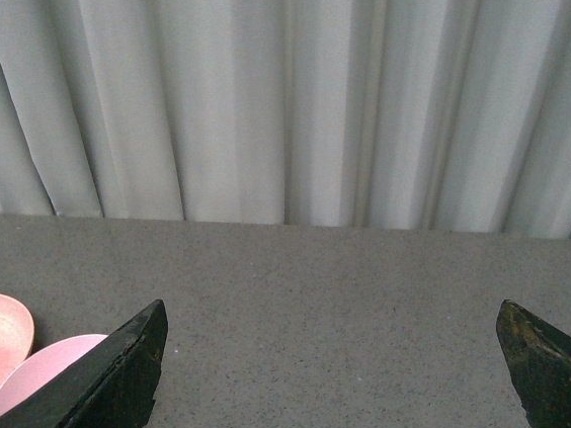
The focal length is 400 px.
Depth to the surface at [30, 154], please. 24.7 in
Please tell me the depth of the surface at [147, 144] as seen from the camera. 24.1 in
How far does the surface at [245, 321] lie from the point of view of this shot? 19.3 in
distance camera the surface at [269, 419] 14.9 in
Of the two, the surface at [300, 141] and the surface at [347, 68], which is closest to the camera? the surface at [347, 68]
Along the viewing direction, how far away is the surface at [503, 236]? 25.8 in
